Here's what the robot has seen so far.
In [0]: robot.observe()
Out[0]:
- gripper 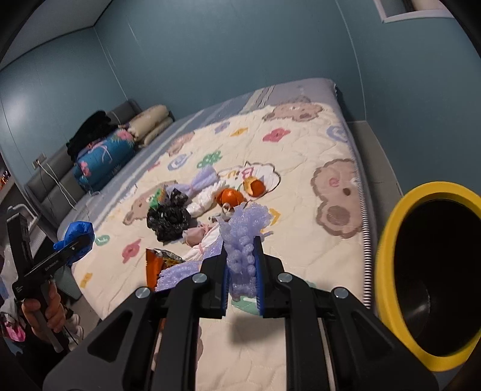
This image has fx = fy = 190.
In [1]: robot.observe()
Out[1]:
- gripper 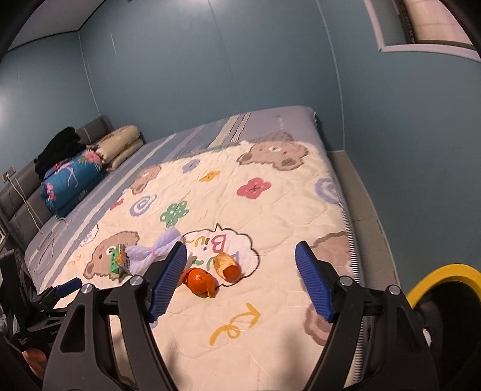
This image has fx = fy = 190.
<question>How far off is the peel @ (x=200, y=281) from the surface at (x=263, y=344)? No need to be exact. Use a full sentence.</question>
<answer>The 3D distance between the surface at (x=263, y=344) and the peel @ (x=200, y=281) comes to 14 centimeters.</answer>
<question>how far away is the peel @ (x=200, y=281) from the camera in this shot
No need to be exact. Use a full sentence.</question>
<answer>The estimated depth of the peel @ (x=200, y=281) from the camera is 27 centimeters.</answer>
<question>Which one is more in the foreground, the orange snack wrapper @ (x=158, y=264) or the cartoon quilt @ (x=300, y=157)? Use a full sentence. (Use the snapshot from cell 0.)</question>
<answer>Depth-wise, of the orange snack wrapper @ (x=158, y=264) and the cartoon quilt @ (x=300, y=157), the nearer is the orange snack wrapper.</answer>
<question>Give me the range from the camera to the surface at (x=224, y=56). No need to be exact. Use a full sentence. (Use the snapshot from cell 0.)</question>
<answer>The surface at (x=224, y=56) appears at a camera distance of 138 centimeters.</answer>
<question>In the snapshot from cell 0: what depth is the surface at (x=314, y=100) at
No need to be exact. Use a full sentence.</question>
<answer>Judging by eye, the surface at (x=314, y=100) is 77 centimeters from the camera.</answer>
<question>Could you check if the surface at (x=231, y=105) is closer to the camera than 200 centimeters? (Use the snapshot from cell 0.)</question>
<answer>Yes.</answer>
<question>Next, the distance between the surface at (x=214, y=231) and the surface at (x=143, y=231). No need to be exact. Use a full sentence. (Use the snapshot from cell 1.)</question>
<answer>The real-world distance between the surface at (x=214, y=231) and the surface at (x=143, y=231) is approximately 24 centimeters.</answer>
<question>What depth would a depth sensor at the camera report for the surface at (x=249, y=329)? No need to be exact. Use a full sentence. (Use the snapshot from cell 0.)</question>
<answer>The picture puts the surface at (x=249, y=329) at a depth of 18 centimeters.</answer>
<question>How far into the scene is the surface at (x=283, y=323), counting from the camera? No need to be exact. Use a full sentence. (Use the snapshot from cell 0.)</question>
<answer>Relative to the camera, the surface at (x=283, y=323) sits at a depth of 17 centimeters.</answer>
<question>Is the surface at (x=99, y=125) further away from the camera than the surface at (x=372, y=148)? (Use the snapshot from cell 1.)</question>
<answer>Yes.</answer>
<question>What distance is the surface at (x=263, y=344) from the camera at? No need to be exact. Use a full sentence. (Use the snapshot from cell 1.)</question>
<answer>The surface at (x=263, y=344) is at a depth of 18 centimeters.</answer>
